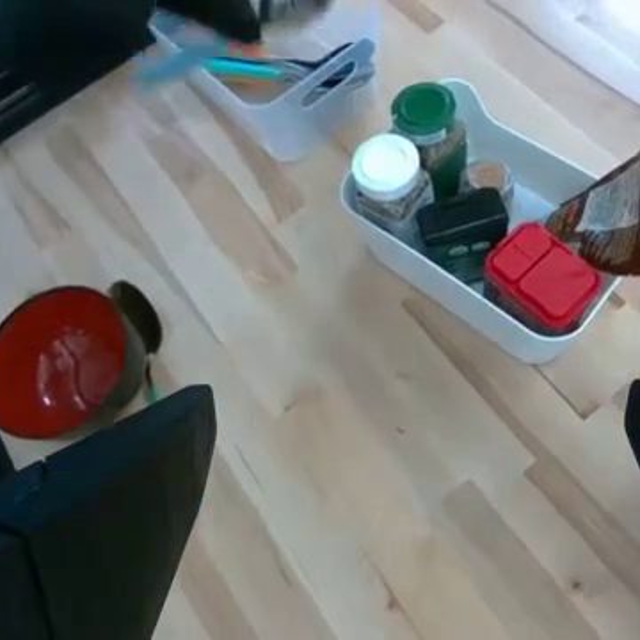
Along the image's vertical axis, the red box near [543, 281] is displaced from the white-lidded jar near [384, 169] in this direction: down.
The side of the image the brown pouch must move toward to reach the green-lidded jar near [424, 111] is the left.
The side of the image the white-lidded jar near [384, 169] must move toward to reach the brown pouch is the right.
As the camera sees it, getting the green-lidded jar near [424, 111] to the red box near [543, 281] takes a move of 2.8 inches right, 4.6 inches down and 1.2 inches back.
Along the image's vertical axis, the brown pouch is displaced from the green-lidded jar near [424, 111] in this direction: down.
